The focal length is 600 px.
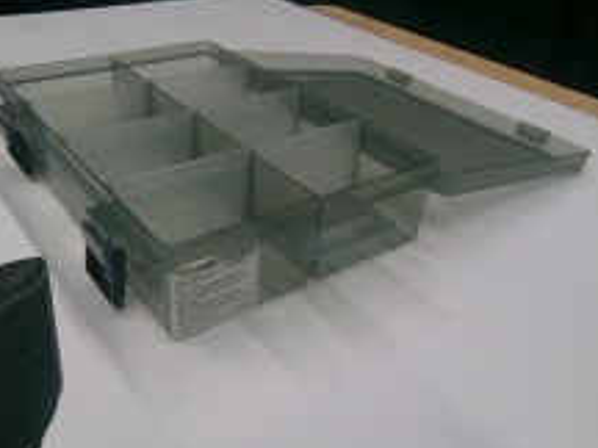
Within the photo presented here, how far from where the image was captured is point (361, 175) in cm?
29.8

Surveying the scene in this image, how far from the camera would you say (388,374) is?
207mm

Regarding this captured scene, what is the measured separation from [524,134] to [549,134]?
14mm

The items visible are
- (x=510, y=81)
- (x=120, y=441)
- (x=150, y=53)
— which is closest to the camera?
(x=120, y=441)

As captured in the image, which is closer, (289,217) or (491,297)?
(289,217)

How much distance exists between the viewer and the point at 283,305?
0.768 feet

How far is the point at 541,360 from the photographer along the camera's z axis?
0.22 metres

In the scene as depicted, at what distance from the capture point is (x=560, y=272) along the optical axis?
10.54 inches

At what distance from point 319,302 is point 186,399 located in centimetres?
6.8

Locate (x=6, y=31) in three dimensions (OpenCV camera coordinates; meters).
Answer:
(-0.245, -0.161, 0.504)

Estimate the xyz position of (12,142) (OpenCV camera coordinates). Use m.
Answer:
(-0.136, -0.039, 0.286)

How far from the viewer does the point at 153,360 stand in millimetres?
205

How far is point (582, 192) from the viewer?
333mm

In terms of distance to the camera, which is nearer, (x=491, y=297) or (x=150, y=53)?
(x=491, y=297)

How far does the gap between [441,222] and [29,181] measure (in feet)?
0.68

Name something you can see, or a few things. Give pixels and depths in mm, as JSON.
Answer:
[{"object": "box", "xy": [239, 170], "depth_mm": 253}, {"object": "white label", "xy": [214, 283], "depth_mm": 206}, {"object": "lid", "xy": [444, 114], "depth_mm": 403}]

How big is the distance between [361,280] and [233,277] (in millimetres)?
63

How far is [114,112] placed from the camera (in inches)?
12.23
